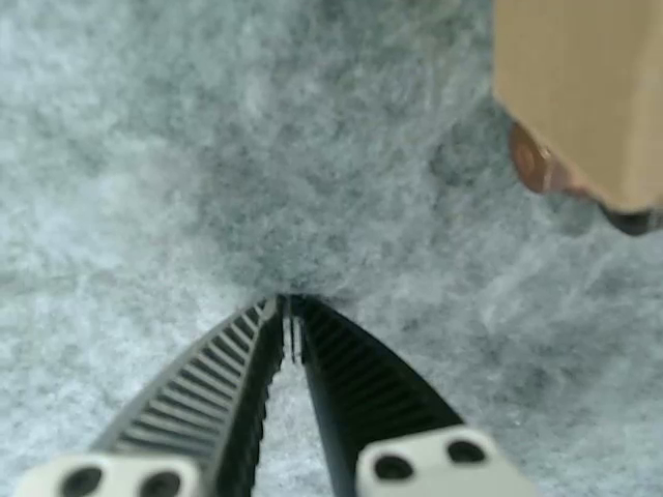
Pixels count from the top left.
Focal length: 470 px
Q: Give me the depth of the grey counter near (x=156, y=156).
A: Looks like 8 cm.
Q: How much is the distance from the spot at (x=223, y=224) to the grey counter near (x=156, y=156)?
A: It comes to 2 cm.
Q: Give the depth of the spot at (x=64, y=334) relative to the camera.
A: It's roughly 11 cm from the lens.
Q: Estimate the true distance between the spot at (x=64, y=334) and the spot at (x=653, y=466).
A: ~20 cm
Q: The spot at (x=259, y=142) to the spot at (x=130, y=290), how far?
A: 5 cm
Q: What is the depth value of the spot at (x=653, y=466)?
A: Somewhere near 17 cm.
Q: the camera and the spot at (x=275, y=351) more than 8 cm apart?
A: Yes
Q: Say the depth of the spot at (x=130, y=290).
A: I'd estimate 10 cm.
